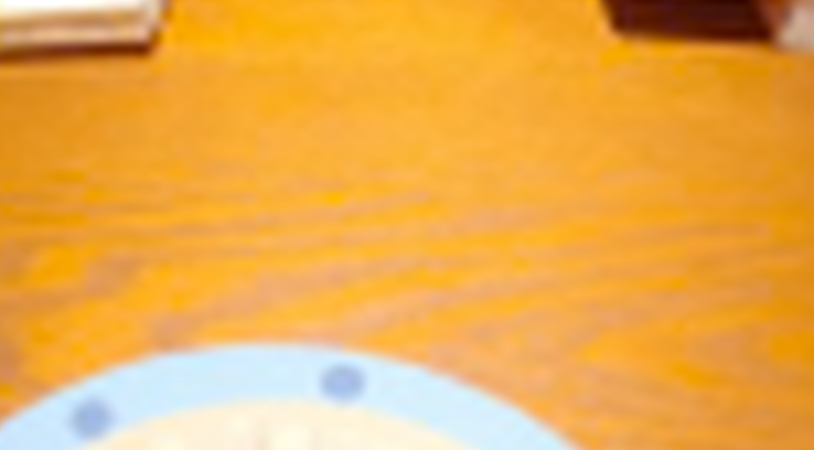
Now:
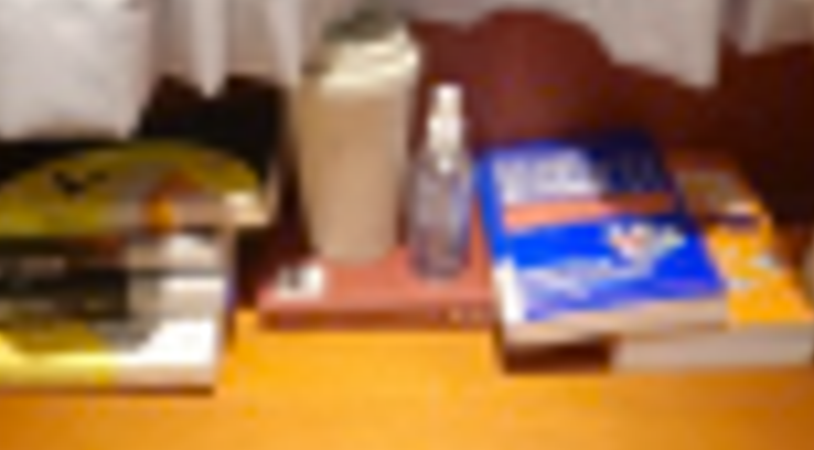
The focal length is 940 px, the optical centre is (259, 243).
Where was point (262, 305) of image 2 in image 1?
out of view
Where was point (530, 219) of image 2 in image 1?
out of view
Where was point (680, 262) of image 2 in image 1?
out of view
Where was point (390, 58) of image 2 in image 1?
out of view
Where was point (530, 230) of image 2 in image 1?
out of view
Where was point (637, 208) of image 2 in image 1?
out of view
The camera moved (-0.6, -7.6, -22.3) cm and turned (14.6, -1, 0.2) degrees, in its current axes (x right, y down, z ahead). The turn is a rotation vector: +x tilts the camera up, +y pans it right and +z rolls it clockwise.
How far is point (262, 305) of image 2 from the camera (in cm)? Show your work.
Match in image 1: out of view, so can't triangulate
Estimated depth ~ 63.2 cm
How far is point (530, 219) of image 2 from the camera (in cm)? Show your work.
Match in image 1: out of view, so can't triangulate
Estimated depth ~ 63.7 cm
